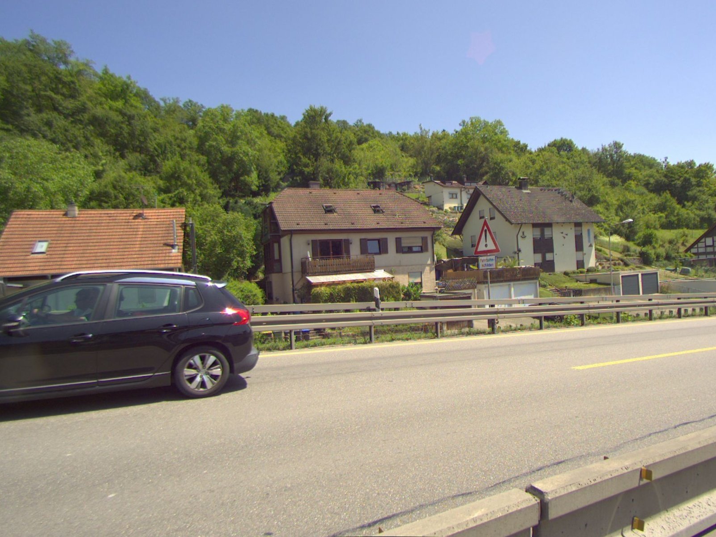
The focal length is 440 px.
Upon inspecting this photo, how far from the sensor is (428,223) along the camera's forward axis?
35.5m

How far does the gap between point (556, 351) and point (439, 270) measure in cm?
3546

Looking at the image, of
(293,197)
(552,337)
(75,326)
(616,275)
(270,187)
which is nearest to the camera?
(75,326)

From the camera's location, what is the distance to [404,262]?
35.3 meters

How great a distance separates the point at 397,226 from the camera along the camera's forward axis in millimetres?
34703

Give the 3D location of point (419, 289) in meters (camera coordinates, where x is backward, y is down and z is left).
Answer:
(-35.50, 1.65, -5.08)

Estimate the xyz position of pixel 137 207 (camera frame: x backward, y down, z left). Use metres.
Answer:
(-33.53, -4.25, 16.08)

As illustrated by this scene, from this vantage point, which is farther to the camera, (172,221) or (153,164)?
(153,164)

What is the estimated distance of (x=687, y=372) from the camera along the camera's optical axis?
6505 millimetres

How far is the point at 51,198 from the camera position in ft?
121

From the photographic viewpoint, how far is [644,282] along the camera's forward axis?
42.7 metres

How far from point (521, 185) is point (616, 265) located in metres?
14.4

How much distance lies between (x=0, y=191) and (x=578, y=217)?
55311mm

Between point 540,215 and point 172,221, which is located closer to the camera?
point 172,221

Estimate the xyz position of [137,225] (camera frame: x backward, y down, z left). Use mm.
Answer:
(-32131, -2884, 15400)

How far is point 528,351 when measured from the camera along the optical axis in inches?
336

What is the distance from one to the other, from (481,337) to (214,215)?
2767 centimetres

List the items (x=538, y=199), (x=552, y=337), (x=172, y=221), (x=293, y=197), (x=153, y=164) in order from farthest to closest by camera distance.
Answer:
(x=153, y=164) → (x=538, y=199) → (x=293, y=197) → (x=172, y=221) → (x=552, y=337)

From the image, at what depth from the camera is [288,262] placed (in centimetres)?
3207

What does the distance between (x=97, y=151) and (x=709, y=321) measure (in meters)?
59.8

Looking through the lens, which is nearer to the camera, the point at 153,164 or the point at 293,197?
the point at 293,197

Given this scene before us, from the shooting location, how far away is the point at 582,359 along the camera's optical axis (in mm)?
7609

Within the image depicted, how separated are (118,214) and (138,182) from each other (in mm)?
9115
